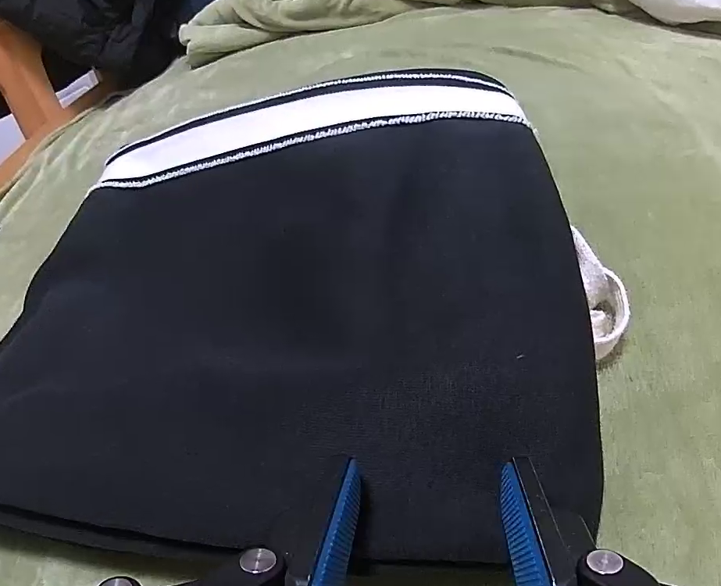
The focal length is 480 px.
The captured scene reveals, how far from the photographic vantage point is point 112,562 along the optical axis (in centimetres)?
15.5

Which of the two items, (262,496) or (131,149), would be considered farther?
(131,149)

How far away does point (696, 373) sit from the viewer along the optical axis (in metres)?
0.15

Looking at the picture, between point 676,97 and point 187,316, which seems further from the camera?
point 676,97

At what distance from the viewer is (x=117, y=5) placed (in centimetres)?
76.2

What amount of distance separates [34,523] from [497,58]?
494 mm

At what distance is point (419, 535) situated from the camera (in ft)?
0.35

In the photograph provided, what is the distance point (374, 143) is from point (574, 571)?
0.20 metres

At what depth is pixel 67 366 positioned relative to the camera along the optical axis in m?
0.19

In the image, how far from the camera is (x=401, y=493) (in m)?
0.12

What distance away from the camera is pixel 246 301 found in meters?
0.18

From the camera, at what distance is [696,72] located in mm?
342

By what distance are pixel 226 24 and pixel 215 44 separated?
1.70 inches

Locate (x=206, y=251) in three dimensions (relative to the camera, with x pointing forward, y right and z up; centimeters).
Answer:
(21.4, -7.1, 2.0)

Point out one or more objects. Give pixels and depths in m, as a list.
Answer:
- white drawstring [608,301]: 0.169 m

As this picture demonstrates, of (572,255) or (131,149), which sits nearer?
(572,255)

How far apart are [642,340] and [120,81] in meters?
1.07

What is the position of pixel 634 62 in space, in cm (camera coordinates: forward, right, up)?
(36.9, 25.0, 23.2)
